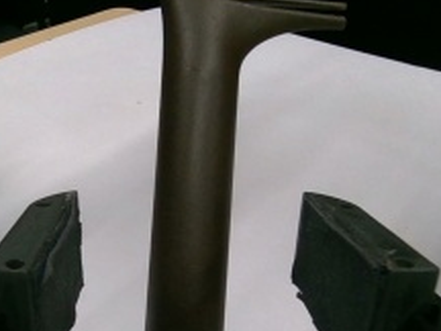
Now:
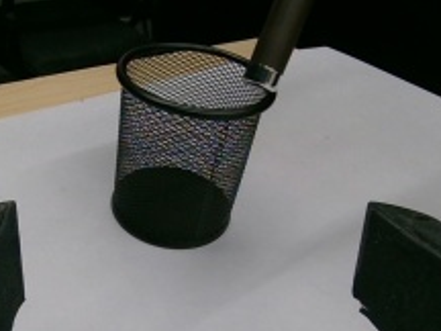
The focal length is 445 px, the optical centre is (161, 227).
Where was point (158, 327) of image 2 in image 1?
out of view
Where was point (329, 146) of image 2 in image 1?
[141, 111]
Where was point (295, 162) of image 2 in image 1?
[91, 138]
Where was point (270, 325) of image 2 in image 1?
out of view
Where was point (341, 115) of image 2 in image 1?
hidden
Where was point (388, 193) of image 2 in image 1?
hidden
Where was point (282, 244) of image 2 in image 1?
hidden
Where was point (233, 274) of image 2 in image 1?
out of view
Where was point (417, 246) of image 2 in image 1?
on the gripper
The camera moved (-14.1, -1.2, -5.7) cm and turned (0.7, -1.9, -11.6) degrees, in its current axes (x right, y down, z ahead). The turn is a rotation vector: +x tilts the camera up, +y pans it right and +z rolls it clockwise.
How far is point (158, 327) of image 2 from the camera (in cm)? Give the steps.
In image 1: out of view, so can't triangulate
Depth ≈ 23.8 cm
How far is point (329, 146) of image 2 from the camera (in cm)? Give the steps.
In image 1: (141, 111)
Lens distortion: small
Without the rotation = (141, 111) rotated by (-0.7, 1.9, 11.6) degrees = (179, 117)
Parallax in x = 179 - 329 = -150 px
Pixels from centre = 179 - 161 = 18 px
Depth = (focal length × move right - pixels from centre × move ahead) / parallax = (445 × (-14.1) - 18 × (-5.7)) / (-150) = (-6274.5 - (-102.6)) / (-150) = -6171.9 / (-150) = 41.1 cm
